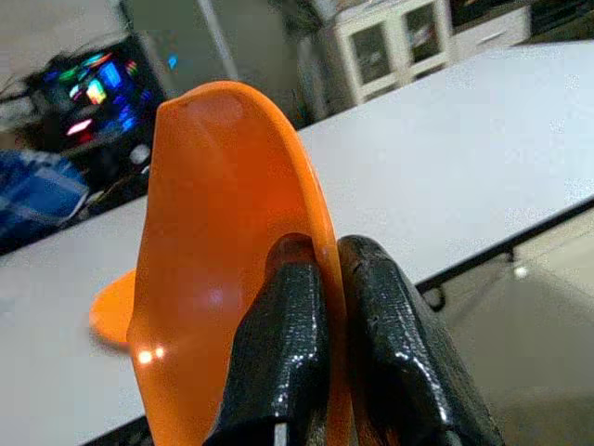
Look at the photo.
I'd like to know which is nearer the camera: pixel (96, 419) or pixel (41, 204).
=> pixel (96, 419)
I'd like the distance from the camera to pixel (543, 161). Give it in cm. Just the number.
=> 40.5
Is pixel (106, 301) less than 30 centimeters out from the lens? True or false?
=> False.
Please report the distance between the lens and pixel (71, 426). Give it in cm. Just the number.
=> 30.5
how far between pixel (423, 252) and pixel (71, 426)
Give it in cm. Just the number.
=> 33.2
